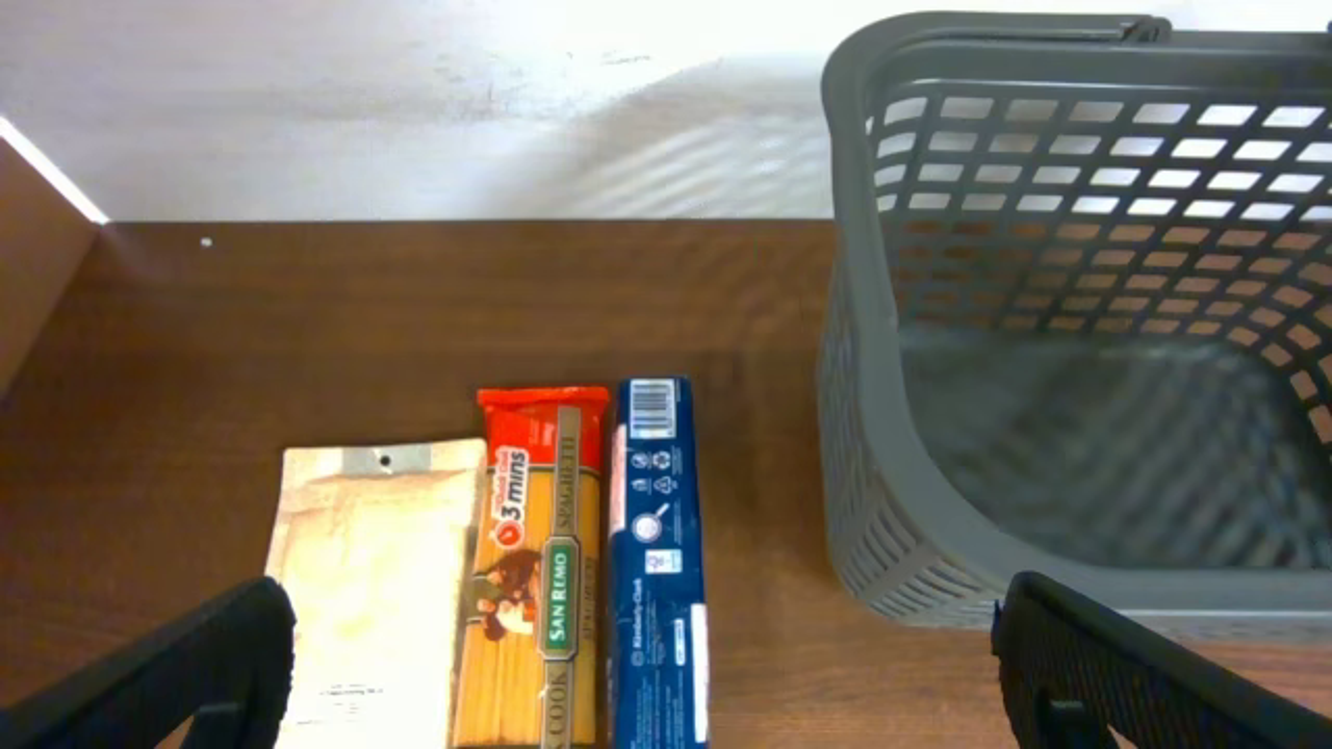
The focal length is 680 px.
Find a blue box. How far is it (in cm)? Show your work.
Pixel: (658, 612)
Opposite edges: (610, 563), (700, 563)
Size in pixels = 700 - 610 = 90 px
Real size ≈ 5.5 cm
Depth = focal length · real size / size in pixels = 680 · 5.5 / 90 = 41.6 cm
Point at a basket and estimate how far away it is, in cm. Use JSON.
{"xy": [1074, 356], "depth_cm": 54.6}
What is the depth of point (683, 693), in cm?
37.7
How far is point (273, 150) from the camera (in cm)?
58.5
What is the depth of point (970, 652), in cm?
45.7
